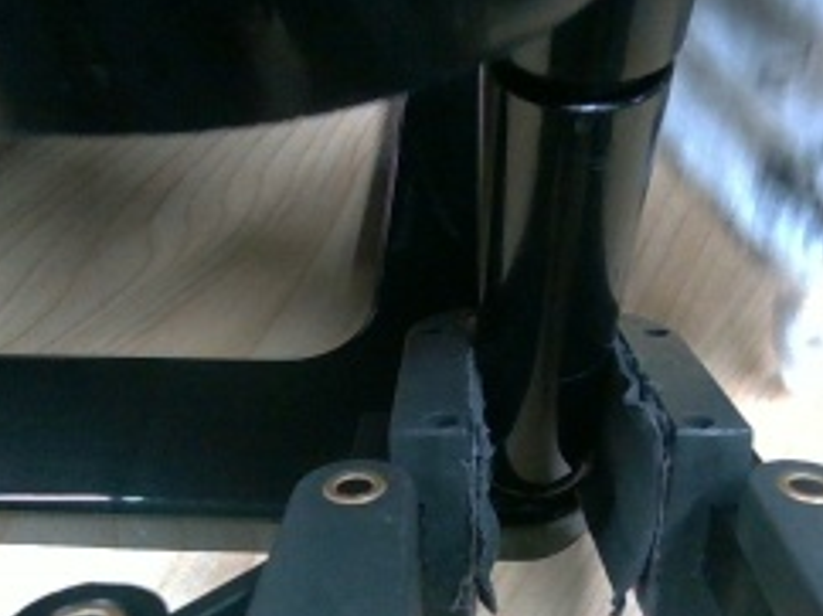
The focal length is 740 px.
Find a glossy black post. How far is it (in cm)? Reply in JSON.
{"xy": [573, 96], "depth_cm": 6.1}
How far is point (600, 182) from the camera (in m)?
0.067
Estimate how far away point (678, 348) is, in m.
0.094
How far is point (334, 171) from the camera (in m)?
0.169
